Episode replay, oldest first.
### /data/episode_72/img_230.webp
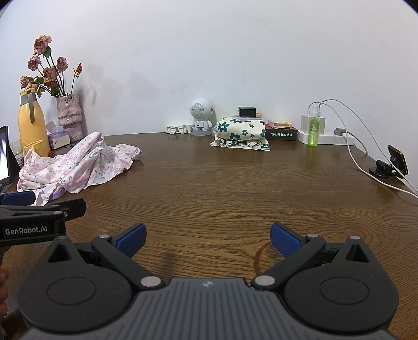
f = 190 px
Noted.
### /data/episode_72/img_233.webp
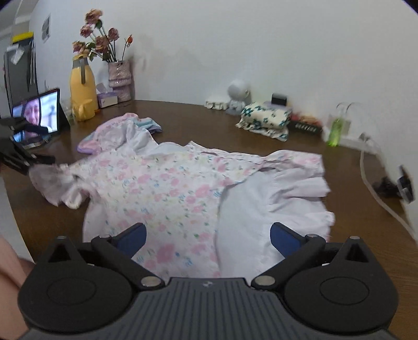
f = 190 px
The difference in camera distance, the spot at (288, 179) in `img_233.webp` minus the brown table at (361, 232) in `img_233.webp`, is 9.5 centimetres.
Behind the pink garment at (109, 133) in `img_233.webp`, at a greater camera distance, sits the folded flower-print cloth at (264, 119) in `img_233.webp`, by 6.9 centimetres.
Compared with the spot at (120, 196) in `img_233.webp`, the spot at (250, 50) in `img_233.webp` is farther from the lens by 31.1 centimetres.
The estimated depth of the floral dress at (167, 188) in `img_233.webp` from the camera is 32.4 centimetres.
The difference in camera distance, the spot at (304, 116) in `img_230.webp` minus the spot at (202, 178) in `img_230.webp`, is 19.7 centimetres.
